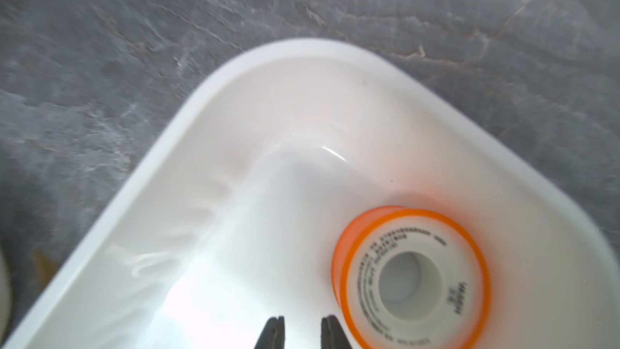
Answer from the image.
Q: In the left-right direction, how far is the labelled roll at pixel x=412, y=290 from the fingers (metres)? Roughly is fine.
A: 0.06m to the right to line up with the labelled roll at pixel x=412, y=290.
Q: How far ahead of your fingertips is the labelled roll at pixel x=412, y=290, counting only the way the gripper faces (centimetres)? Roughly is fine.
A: Still 3cm.
